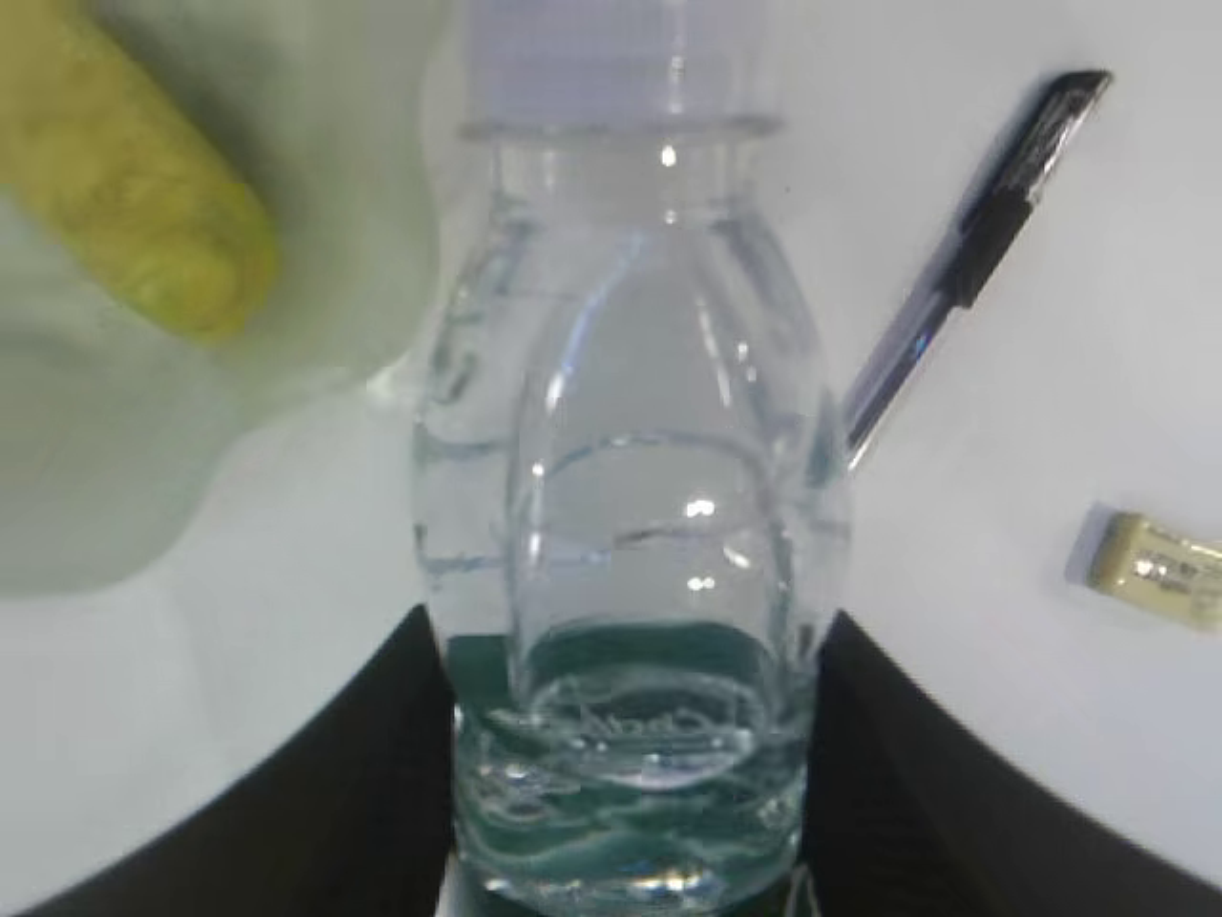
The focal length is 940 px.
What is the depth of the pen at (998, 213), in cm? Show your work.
Physical span ≈ 11.0 cm
Edge pixels: (848, 440), (1093, 71)
Apparent span = √((1093 - 848)² + (440 - 71)²) = 443 px
Distance from the camera = focal length × physical span / apparent span = 940 × 11.0 / 443 = 23.3 cm
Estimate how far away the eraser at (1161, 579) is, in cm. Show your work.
Physical span ≈ 2.1 cm
Edge pixels: (1149, 612), (1179, 535)
Apparent span = √((1179 - 1149)² + (612 - 535)²) = 83 px
Distance from the camera = focal length × physical span / apparent span = 940 × 2.1 / 83 = 23.8 cm
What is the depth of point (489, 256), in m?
0.230
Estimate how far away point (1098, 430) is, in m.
0.251
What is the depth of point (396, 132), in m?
0.221
